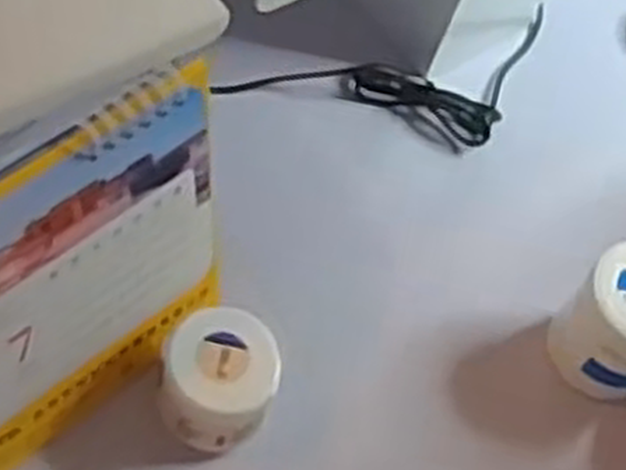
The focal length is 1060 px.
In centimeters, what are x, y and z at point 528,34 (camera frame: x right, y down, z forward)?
(13.0, -12.4, 66.8)

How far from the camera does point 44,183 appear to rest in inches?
14.70

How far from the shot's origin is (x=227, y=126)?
1.942 ft

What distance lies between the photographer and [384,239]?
60.0 centimetres

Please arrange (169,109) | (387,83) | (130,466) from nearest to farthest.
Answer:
1. (169,109)
2. (130,466)
3. (387,83)

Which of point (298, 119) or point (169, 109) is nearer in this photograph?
point (169, 109)

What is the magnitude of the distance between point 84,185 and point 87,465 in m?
0.168

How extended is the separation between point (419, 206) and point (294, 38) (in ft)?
0.393

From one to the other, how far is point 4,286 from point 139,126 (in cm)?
7.8

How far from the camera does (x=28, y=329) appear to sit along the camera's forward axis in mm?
415

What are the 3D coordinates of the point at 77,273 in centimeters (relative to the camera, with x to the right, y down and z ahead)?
(-9.4, 1.6, 41.6)

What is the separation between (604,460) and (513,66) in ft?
0.772

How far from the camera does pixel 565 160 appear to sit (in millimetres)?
628

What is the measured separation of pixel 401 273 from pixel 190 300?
0.134m

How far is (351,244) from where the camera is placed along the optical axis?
59.6 cm

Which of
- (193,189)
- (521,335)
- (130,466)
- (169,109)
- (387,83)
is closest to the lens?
(169,109)

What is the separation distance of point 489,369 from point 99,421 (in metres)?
0.192

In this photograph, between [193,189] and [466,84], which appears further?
[466,84]

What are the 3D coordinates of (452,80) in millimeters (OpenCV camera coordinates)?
(81, -92, 642)

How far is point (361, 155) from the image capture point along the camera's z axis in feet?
2.015

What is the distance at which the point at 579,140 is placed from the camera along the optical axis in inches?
24.99

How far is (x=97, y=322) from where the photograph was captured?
45.3 centimetres

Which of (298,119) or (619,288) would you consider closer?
(619,288)
